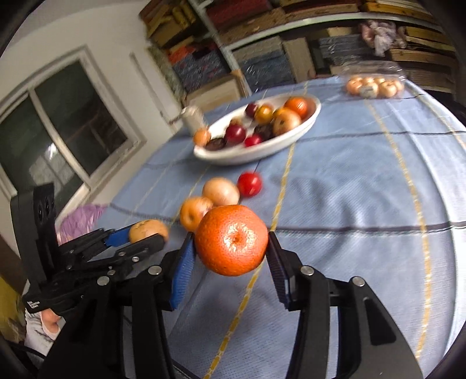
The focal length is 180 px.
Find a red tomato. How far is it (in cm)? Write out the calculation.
Location: (250, 182)
Edges: (249, 171), (249, 196)
Size in pixels = 196 - 171 = 25 px
Actual size ≈ 3.0 cm
Distance = focal length * actual size / size in pixels = 180 * 3.0 / 25 = 21.6 cm
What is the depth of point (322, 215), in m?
0.158
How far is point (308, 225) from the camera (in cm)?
15.8
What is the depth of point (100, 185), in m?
1.069
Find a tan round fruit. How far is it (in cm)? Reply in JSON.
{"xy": [143, 229], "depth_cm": 17.2}
